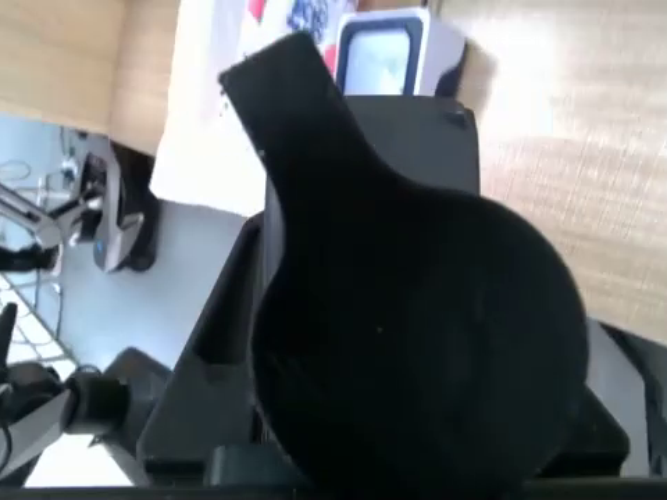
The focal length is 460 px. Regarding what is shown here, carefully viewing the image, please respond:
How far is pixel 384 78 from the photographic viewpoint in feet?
1.25

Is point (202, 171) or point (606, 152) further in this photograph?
point (202, 171)

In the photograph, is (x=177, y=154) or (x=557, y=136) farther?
(x=177, y=154)

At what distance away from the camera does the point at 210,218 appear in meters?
1.74

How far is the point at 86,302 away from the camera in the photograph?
2.33 metres

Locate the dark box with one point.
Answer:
(437, 139)

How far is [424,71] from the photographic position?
36.8cm

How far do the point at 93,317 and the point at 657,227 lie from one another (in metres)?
2.47

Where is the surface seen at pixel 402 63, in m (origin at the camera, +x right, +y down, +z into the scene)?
(0.056, -0.153, 0.373)

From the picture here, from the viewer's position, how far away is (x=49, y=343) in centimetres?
247.0

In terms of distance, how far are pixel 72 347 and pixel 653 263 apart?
2711 mm

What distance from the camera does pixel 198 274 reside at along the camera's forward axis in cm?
175.1

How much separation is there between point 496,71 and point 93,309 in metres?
2.39

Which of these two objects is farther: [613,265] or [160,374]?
[160,374]

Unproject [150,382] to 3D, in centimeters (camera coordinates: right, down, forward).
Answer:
(-25.0, 18.2, 60.3)

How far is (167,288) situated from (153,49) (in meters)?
1.27

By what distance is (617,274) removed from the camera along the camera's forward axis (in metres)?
0.33

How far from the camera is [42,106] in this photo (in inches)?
30.12
